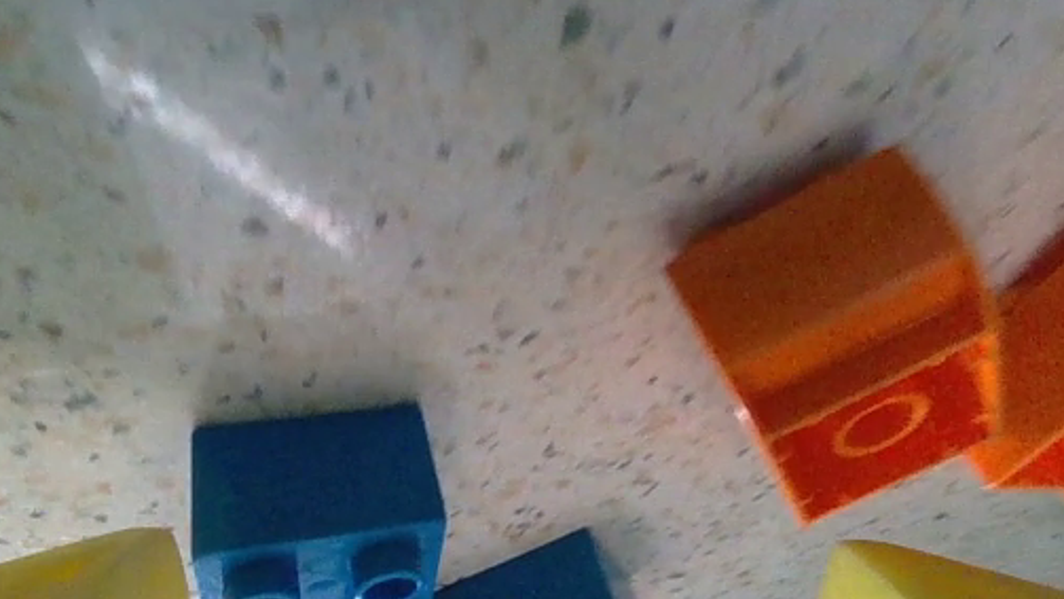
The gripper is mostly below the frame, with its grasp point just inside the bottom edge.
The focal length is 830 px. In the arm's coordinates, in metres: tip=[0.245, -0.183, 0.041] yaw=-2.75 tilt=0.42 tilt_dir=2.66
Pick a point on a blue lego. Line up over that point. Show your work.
Blue lego: pixel (316, 511)
Spot straight below the gripper: (438, 371)
Error right in the image ≈ -0.020 m
Error up in the image ≈ -0.006 m
Image right, in the arm's axes = (cos(yaw), sin(yaw)) = (cos(-2.75), sin(-2.75)) = (-0.924, -0.382)
Image up, in the arm's axes = (-sin(yaw), cos(yaw)) = (0.382, -0.924)
Move = error right × image right + error up × image up = -0.020 × (-0.924, -0.382) + (-0.006) × (0.382, -0.924) = (0.016, 0.013) m
Goal = tip + move = (0.245, -0.183) + (0.016, 0.013) = (0.261, -0.170) m
Distance to move = √(0.016² + 0.013²) = 0.021 m
Lined up to begin with (within 0.02 m)? 0.021 ≥ 0.02, so no
